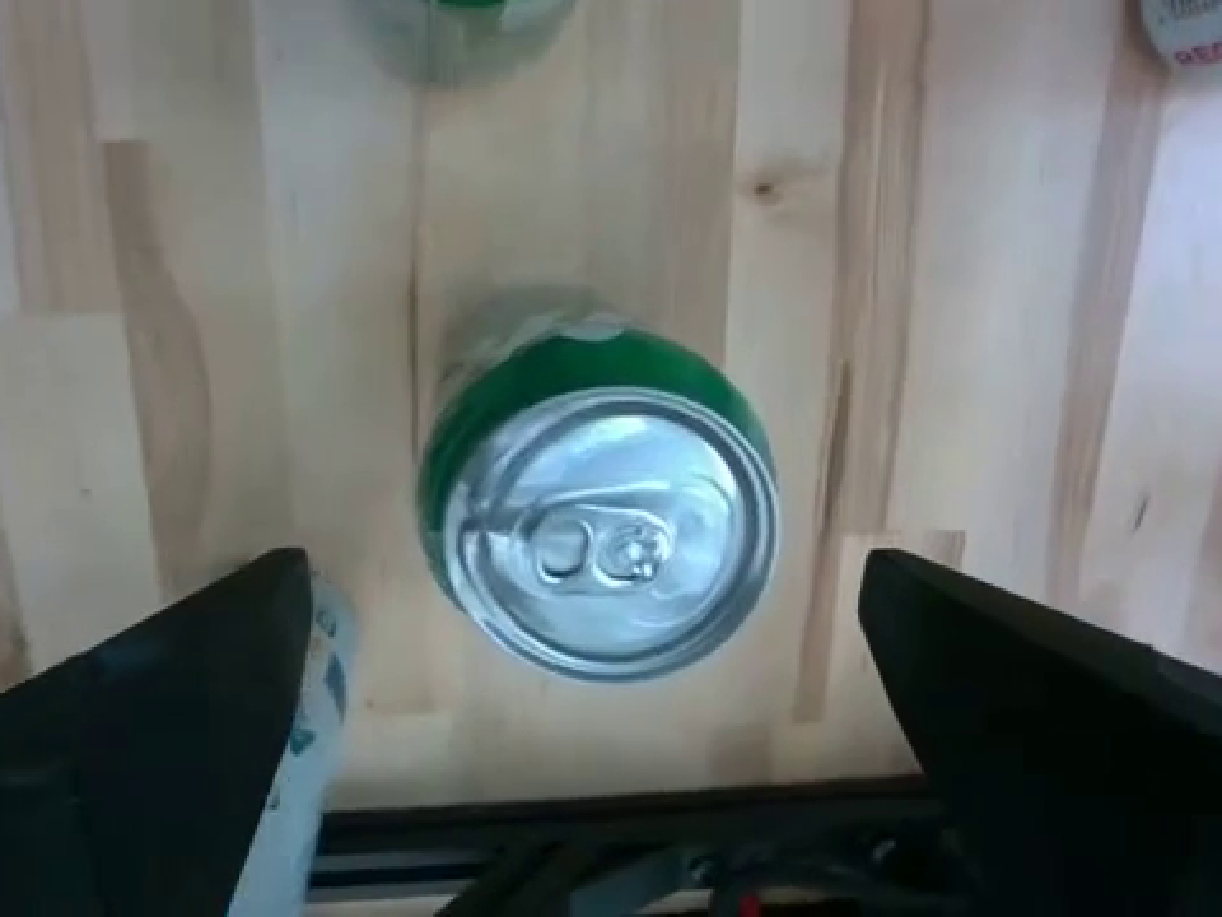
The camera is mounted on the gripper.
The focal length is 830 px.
Do you know how wide the green Sprite can @ x=594, y=492 is? Roughly is fine.
=> 62 millimetres
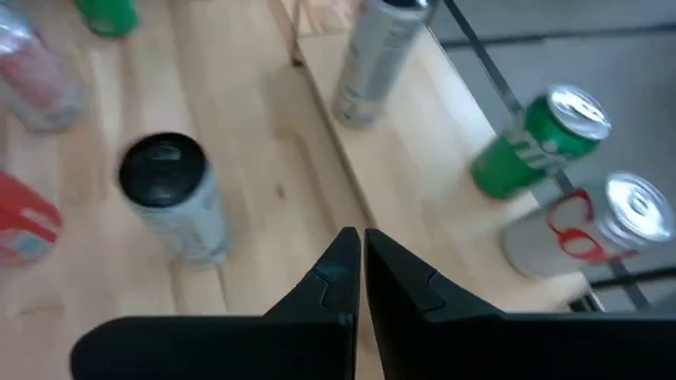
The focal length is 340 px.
Do you know how wide the white can @ x=608, y=221 is? Roughly is fine.
=> 60 millimetres
